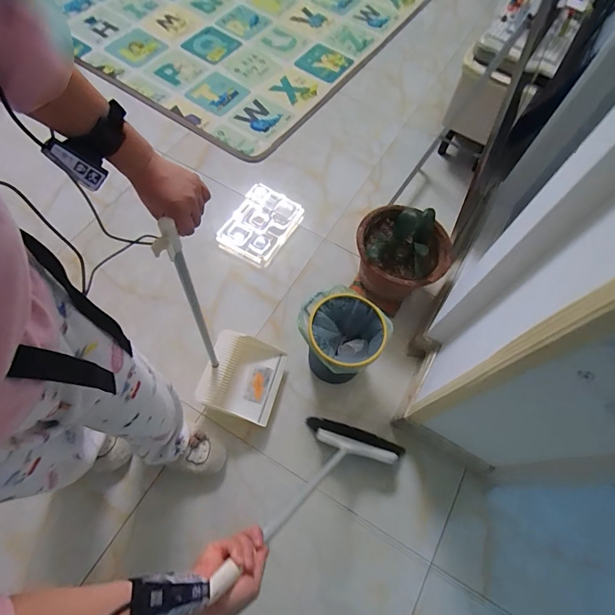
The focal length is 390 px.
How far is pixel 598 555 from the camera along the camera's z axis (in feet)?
4.197

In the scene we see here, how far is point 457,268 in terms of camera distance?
4.686ft

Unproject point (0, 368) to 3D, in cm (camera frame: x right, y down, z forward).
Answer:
(-27.4, 5.4, 34.8)

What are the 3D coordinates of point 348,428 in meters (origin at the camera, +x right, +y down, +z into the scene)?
(0.136, 0.395, 1.269)

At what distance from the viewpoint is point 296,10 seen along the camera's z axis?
92.92 inches

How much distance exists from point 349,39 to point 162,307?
188.8 centimetres

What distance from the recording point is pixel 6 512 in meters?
1.142

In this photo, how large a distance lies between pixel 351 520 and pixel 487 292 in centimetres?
78.8

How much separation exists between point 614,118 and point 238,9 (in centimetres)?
212.0

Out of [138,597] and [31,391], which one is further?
[31,391]

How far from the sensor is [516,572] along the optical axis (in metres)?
1.295

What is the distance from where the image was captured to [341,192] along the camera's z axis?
6.134ft

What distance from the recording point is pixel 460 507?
1.180 metres

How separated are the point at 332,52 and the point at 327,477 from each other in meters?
2.135

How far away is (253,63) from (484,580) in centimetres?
238.2

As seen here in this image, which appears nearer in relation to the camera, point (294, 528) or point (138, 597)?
point (138, 597)

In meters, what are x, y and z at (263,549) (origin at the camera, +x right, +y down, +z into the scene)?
(-0.057, 0.315, 0.506)

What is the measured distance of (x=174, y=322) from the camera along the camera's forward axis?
1.364m

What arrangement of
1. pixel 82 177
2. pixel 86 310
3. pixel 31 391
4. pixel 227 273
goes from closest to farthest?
pixel 31 391 → pixel 82 177 → pixel 86 310 → pixel 227 273

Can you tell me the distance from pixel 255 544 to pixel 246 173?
1.557 metres

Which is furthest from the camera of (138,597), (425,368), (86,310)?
(425,368)

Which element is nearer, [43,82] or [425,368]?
[43,82]

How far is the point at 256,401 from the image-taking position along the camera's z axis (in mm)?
1230
